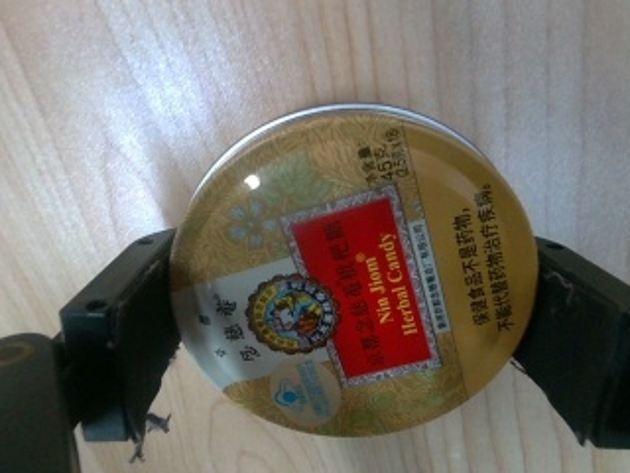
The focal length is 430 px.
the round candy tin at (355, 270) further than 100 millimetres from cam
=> no
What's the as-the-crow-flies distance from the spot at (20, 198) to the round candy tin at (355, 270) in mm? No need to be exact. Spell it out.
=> eighty-three millimetres
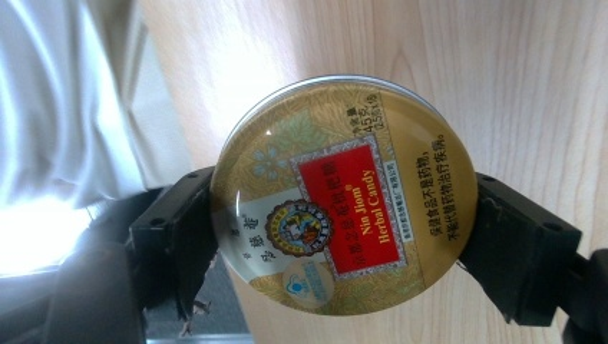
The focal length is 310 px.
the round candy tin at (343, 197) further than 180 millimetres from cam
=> no
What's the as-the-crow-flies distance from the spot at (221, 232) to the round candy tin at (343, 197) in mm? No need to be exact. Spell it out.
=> thirty-four millimetres
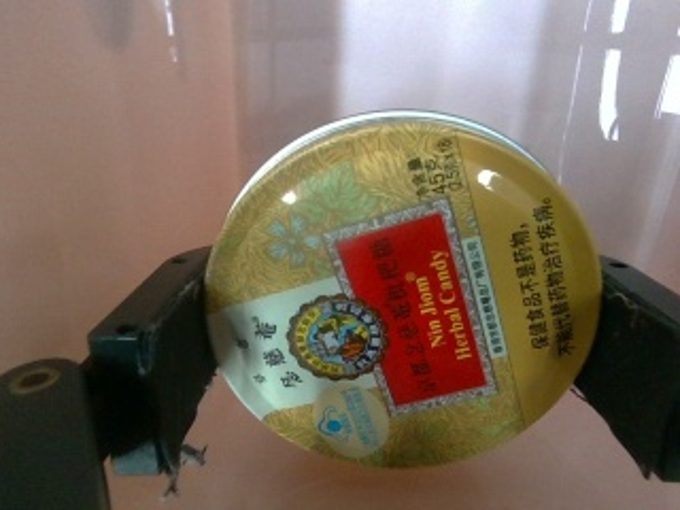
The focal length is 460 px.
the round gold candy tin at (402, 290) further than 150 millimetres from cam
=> no
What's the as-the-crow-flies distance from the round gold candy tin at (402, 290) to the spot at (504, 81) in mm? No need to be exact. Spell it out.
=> ninety-six millimetres
